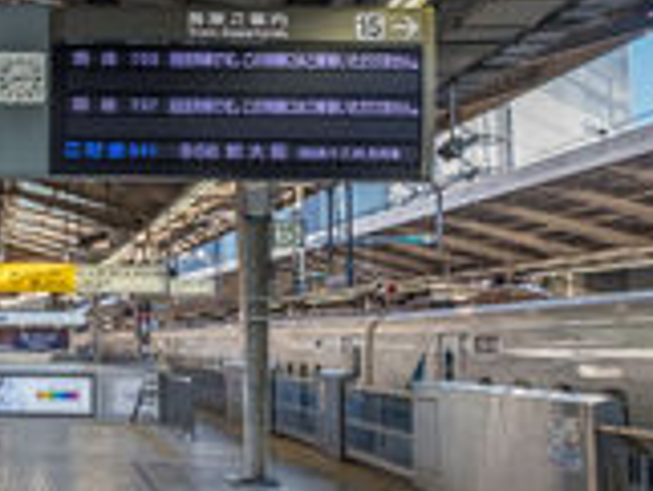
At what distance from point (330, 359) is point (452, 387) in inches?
321

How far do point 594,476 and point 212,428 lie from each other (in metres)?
12.3

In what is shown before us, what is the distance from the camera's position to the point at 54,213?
2774cm

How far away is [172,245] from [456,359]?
15.9 meters

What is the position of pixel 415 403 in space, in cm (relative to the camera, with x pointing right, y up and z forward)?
(88, -182, 1200)

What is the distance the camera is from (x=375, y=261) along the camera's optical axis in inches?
1704

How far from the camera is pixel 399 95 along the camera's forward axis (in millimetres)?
9327

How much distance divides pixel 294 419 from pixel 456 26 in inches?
380

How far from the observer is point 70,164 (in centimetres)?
840

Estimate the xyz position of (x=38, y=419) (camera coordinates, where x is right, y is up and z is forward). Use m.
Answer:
(-6.01, -3.72, 19.97)

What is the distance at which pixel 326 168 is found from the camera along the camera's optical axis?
9040 millimetres

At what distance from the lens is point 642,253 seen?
1123 inches

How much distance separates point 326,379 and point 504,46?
6.15 meters

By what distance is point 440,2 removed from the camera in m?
10.2

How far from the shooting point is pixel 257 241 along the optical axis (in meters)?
12.6

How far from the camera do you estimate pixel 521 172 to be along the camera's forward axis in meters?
25.9

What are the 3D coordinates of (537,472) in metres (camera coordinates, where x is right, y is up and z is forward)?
(1.70, -2.03, 9.63)
